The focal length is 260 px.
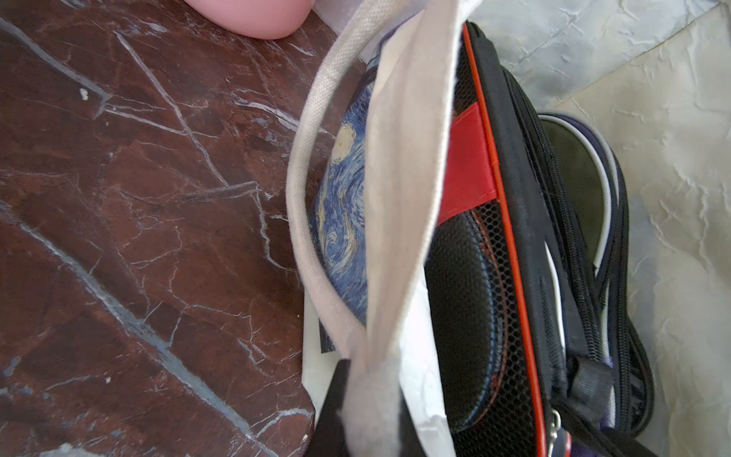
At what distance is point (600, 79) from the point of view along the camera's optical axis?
220mm

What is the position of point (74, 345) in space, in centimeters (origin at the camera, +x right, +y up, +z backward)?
(-16.2, -6.2, -14.3)

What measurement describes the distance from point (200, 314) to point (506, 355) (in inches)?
7.51

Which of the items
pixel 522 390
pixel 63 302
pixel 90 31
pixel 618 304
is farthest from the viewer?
pixel 90 31

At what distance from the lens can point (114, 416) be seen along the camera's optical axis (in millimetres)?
143

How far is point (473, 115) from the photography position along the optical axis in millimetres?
149

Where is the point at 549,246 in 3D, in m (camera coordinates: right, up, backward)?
(0.100, -0.010, -0.137)

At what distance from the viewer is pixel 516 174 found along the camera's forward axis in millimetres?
135

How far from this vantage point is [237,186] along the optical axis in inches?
8.74

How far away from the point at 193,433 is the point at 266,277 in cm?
10.1

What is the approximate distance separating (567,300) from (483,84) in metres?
0.121

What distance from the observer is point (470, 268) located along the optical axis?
130 millimetres

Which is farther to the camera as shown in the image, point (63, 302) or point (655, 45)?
point (655, 45)

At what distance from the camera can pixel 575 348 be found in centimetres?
12.6

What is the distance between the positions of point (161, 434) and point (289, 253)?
5.26 inches

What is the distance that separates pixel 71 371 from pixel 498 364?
0.223 m

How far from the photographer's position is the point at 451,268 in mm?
136

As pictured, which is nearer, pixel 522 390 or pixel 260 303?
pixel 522 390

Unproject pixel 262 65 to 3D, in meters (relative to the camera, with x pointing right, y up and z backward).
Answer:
(-0.110, 0.164, -0.278)

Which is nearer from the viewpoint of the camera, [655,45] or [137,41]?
[655,45]

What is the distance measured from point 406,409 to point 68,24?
31.7 cm

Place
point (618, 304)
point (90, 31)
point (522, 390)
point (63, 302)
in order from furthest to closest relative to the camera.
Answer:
point (90, 31) → point (618, 304) → point (63, 302) → point (522, 390)

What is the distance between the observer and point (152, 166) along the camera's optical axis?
0.190m
